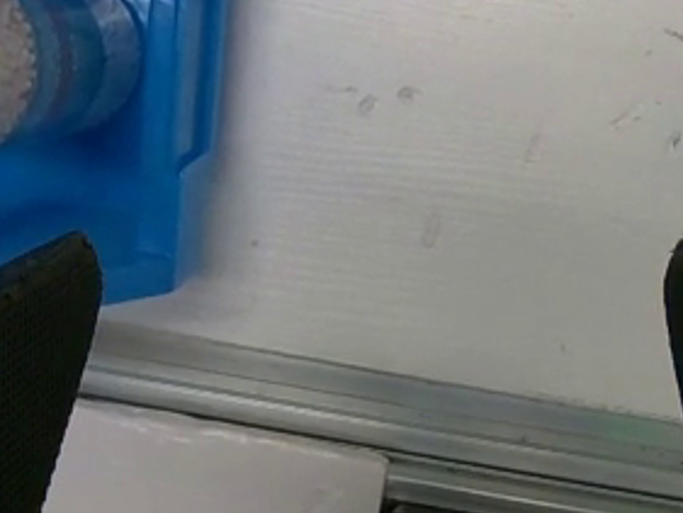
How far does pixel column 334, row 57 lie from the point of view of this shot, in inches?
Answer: About 13.7 inches.
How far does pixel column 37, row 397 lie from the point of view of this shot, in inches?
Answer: About 5.3 inches.
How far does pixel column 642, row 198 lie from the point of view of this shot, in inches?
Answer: About 13.5 inches.
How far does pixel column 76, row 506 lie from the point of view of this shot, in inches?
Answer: About 15.7 inches.
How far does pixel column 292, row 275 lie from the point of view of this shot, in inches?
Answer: About 14.6 inches.
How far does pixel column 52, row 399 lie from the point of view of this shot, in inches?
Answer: About 5.5 inches.
